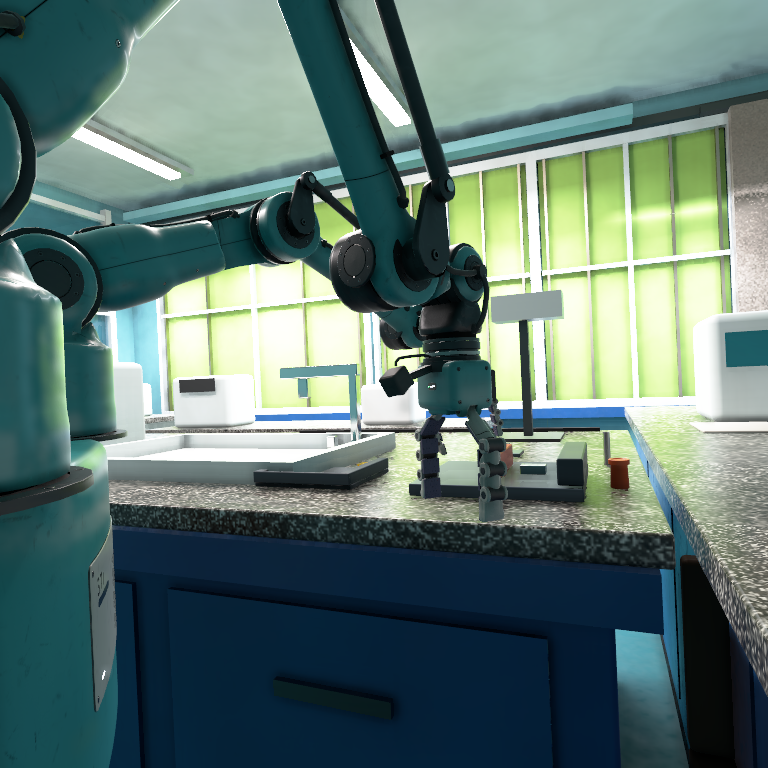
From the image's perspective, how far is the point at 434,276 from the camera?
0.499 meters

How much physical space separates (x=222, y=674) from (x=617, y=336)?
3882 mm

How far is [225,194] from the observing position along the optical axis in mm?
5287

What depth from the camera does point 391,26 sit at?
43.3 centimetres

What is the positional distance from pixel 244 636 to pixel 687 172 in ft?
14.337

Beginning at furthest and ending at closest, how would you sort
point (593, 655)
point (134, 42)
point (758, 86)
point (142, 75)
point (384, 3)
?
point (758, 86) → point (142, 75) → point (593, 655) → point (384, 3) → point (134, 42)

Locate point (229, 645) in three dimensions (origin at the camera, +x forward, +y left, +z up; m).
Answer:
(1.076, 0.309, -0.523)

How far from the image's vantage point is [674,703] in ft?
5.981

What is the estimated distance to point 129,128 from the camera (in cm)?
419.6

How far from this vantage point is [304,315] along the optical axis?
5.177 meters

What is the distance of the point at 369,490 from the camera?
1.124 meters

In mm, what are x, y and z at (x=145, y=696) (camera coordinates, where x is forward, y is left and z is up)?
(1179, 523, -686)

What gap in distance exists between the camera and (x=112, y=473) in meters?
1.407

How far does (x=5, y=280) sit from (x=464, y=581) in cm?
73.4

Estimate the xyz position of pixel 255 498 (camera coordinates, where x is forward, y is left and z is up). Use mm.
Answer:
(1096, 262, -233)

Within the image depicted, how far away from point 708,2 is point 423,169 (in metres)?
2.259

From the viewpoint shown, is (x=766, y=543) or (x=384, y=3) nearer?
(x=384, y=3)

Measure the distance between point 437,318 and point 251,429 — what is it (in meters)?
3.446

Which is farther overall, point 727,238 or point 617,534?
point 727,238

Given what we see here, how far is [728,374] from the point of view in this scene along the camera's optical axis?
2.162m

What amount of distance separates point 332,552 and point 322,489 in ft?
0.858

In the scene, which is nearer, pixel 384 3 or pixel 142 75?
pixel 384 3

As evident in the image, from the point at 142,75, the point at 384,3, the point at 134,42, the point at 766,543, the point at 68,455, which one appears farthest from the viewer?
the point at 142,75
